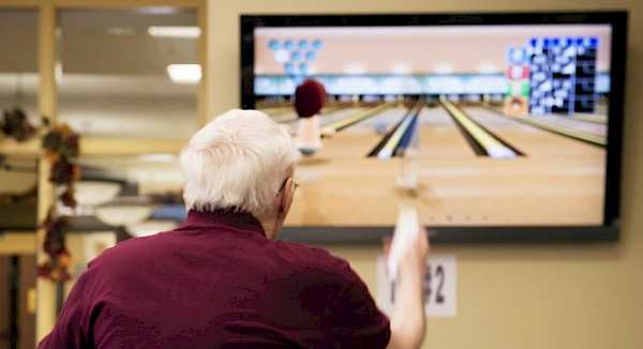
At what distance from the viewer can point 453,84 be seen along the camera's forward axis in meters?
3.93

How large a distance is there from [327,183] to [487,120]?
2.18 ft

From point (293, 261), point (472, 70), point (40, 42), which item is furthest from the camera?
point (40, 42)

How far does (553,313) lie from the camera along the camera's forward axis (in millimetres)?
3996

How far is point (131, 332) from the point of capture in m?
1.68

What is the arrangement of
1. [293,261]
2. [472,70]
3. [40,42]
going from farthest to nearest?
1. [40,42]
2. [472,70]
3. [293,261]

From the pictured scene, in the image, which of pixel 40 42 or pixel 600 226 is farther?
pixel 40 42

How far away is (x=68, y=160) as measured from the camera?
4949 mm

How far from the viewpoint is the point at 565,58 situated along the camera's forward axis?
3.90m

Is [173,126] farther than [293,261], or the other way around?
[173,126]

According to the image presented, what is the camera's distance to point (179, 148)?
495cm

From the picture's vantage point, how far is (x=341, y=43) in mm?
3914

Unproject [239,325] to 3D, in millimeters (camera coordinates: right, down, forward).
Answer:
(-135, 249, 1673)

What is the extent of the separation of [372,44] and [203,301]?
238cm

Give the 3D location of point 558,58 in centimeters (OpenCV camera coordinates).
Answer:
(91, -45, 391)

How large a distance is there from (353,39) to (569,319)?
138cm

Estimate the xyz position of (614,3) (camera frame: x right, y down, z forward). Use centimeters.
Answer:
(116, -67, 402)

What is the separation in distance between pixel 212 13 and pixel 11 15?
4.90 feet

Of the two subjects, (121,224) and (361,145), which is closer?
(361,145)

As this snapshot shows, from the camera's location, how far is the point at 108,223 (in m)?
5.25

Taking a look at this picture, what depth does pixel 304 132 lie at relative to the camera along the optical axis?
3.90 meters

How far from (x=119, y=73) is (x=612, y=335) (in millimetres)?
2676

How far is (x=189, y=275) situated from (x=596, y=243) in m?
2.62
